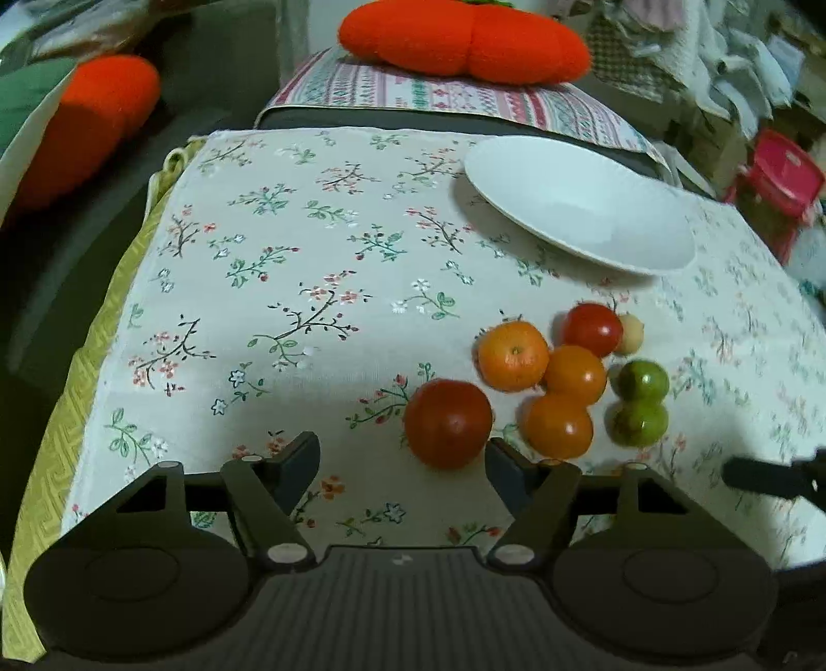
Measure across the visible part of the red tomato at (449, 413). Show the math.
True span ≈ 4.0 cm
Endpoints: (436, 469), (458, 380)
Span in pixels = √((458 - 436)² + (469 - 380)²) = 92 px
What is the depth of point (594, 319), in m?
0.200
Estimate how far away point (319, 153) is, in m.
0.329
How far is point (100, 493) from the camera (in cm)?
14.1
